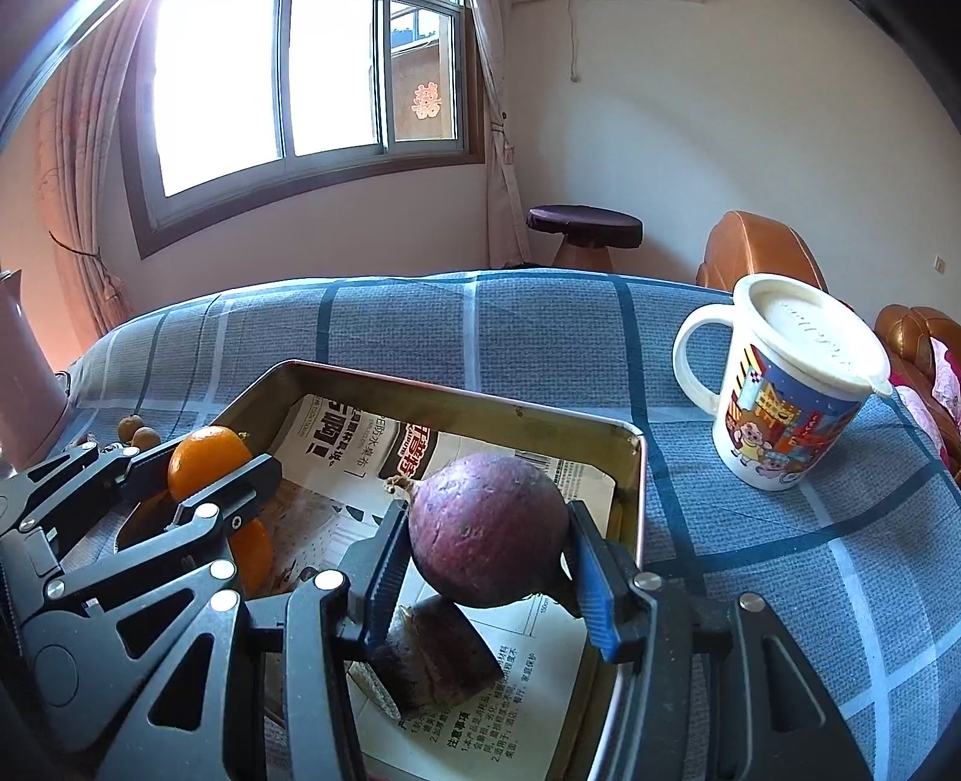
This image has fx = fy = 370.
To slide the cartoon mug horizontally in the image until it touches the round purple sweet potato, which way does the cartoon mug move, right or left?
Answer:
left
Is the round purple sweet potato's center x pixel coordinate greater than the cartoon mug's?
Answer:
no
